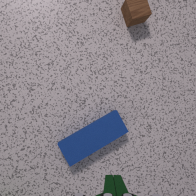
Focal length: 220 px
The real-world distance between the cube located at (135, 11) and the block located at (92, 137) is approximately 24.3 centimeters.
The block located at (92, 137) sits 38.8 centimeters from the camera.
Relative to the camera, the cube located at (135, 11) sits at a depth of 39.7 centimeters.
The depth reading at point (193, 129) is 44.2 centimeters.
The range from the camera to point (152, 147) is 42.8 centimeters.
